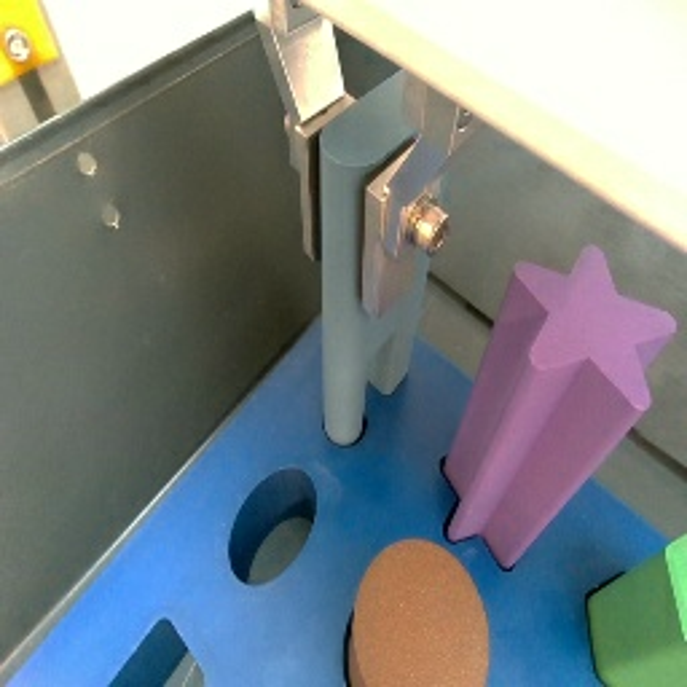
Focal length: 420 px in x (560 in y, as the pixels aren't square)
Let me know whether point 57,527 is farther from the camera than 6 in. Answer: Yes
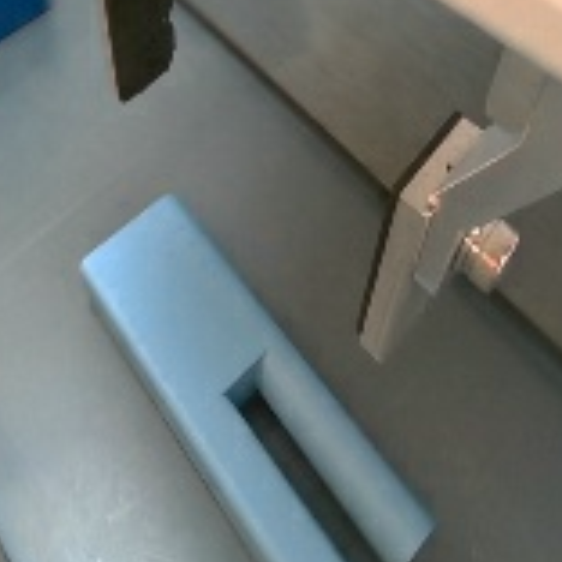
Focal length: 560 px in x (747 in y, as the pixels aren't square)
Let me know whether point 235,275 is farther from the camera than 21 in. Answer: No
